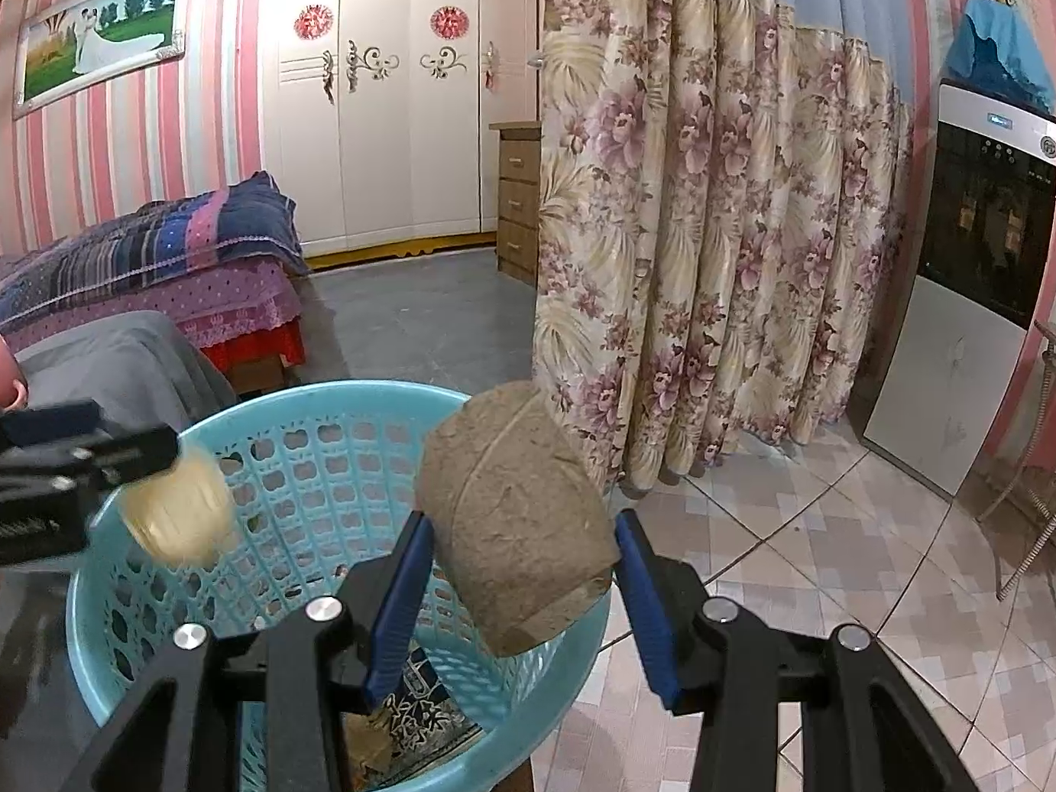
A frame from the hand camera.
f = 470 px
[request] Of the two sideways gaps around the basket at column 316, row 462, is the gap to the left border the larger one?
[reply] no
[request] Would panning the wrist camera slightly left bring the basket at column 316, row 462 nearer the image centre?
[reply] yes
